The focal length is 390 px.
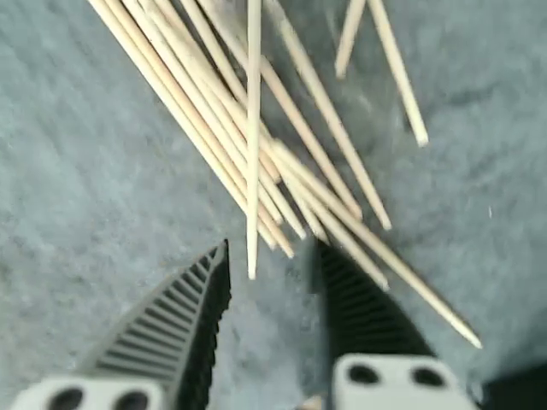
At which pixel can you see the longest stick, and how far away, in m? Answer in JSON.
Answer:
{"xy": [421, 287], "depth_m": 0.223}

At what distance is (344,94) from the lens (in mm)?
166

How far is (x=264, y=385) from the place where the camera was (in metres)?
0.268

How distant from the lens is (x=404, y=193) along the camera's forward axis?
191 mm

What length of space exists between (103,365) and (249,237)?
0.122 meters

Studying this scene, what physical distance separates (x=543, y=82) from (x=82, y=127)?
0.199m

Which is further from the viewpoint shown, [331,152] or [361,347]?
[331,152]

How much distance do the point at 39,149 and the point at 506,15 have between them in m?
0.204

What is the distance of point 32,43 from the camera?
0.156m

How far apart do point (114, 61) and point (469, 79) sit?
0.482ft

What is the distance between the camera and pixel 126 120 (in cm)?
17.2

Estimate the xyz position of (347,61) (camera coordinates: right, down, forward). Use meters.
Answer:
(0.034, -0.057, 0.160)

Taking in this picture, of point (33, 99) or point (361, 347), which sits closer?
point (361, 347)

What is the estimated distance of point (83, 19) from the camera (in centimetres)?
15.2

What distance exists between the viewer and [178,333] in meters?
0.090

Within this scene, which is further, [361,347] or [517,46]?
[517,46]

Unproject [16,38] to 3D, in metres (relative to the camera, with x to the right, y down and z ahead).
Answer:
(-0.100, -0.065, 0.155)

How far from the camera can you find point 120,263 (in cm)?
21.2
